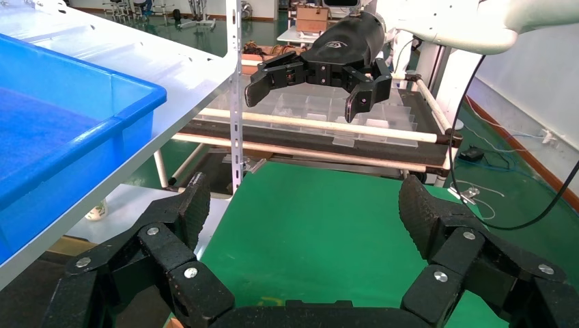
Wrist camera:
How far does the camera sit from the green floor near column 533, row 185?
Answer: 225.5 centimeters from the camera.
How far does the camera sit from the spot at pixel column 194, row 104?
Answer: 47.0 centimeters from the camera.
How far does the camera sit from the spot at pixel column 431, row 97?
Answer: 121.9 centimeters from the camera.
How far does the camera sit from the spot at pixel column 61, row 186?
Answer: 24.9 centimeters from the camera.
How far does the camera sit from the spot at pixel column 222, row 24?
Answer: 545.0 centimeters from the camera.
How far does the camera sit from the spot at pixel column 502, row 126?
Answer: 288.5 centimeters from the camera.
